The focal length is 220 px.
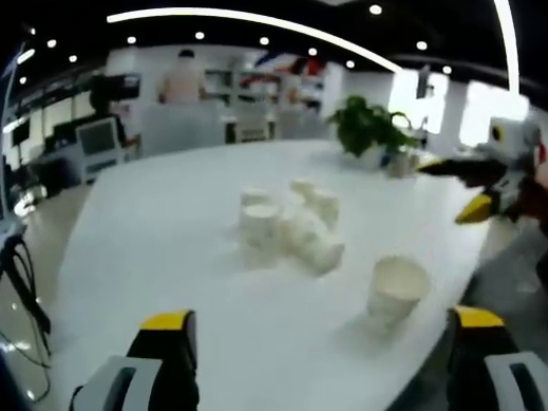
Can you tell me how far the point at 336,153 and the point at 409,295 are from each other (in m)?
1.014

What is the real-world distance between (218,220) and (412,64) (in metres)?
5.977

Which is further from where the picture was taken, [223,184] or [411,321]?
[223,184]

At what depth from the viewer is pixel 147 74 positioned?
3.530 metres

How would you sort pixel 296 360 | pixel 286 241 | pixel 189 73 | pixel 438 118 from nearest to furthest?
pixel 296 360 → pixel 286 241 → pixel 189 73 → pixel 438 118

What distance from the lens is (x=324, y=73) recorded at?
5.236 meters

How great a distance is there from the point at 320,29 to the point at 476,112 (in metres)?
3.861

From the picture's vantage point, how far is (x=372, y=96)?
16.797 feet

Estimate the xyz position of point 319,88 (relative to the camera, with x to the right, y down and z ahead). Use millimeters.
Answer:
(1087, -3142, 5347)

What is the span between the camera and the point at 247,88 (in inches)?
186.83

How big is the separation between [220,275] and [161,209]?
0.286m

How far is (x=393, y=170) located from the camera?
2.676 ft

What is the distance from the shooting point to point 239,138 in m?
2.906

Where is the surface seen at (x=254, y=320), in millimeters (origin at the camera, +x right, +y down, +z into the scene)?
(-28, 138, 249)

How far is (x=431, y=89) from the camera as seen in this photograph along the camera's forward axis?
1.640m

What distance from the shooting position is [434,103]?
12.770 feet

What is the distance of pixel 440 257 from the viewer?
1.132 feet

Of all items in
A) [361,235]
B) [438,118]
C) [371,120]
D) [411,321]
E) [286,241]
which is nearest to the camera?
[411,321]

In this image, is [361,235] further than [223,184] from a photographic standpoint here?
No

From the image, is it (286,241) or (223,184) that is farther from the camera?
(223,184)

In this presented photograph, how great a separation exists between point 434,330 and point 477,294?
14.0 centimetres

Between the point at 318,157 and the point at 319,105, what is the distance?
5.241 m

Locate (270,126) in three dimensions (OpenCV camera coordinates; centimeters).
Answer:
(-7.2, -111.8, 306.6)
